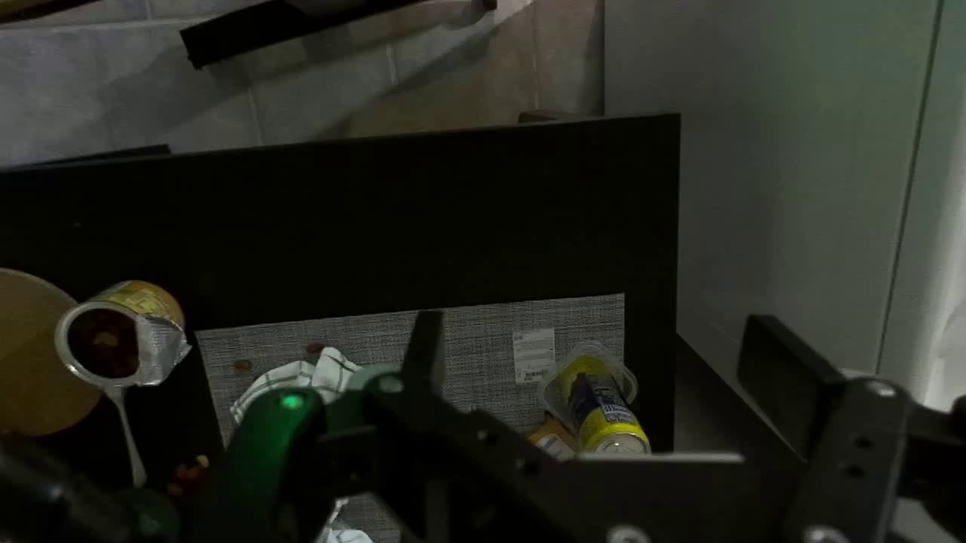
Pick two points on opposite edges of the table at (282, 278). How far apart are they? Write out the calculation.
Actual size ≈ 63.2 cm
Opposite edges: (44, 277), (676, 282)
Size in the image = √((676 − 44)² + (282 − 277)²) = 632 px
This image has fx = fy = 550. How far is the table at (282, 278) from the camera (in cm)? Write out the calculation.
Depth = focal length × actual size / size in the image = 550 × 63.2 / 632 = 55.0 cm
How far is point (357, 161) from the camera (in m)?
0.525
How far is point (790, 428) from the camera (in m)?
0.134
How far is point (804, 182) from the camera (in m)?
0.564
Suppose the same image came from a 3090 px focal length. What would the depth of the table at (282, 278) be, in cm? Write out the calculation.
Depth = focal length × actual size / size in the image = 3090 × 63.2 / 632 = 309.0 cm
